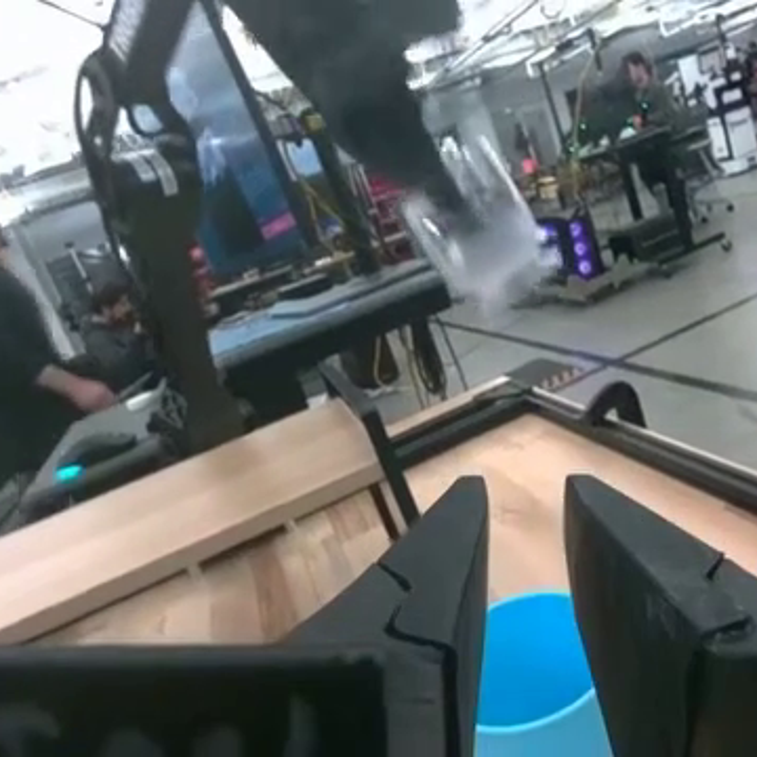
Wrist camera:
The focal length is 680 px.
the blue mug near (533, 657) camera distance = 332 mm.
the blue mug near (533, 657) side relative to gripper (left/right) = Right.
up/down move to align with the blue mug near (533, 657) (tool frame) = 187 mm down.
